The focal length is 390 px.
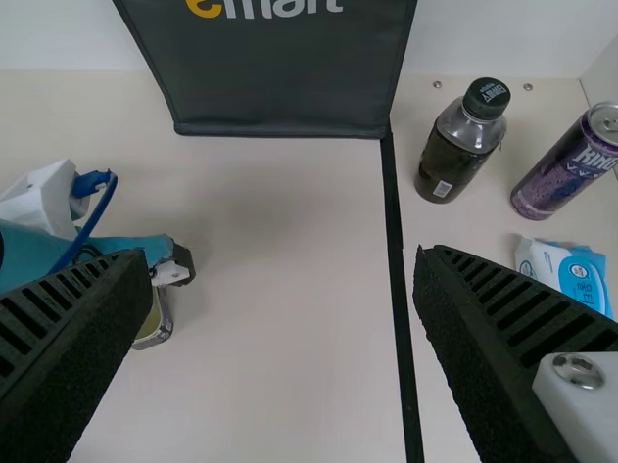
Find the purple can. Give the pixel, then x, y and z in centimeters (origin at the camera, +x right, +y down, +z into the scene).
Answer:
(567, 167), at (27.7, -6.8, 40.7)

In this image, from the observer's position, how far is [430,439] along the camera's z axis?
0.387 metres

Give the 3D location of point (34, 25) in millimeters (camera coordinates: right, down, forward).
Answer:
(-384, -288, 535)

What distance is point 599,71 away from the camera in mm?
575

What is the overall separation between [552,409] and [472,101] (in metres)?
0.371

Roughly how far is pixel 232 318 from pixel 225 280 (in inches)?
1.85

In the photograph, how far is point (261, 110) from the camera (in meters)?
0.512

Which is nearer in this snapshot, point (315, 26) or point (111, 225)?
point (315, 26)

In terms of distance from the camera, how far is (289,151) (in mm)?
540

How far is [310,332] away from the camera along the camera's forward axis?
43.2 cm

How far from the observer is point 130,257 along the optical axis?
0.339 feet

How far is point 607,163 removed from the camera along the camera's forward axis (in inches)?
14.91

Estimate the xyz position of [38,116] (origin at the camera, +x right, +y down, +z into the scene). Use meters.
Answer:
(-0.395, -0.168, 0.558)

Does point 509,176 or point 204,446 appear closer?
point 204,446

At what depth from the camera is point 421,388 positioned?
0.408 m

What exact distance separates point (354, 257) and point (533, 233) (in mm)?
239

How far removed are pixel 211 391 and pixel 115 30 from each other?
505 millimetres

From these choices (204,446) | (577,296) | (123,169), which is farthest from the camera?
(123,169)
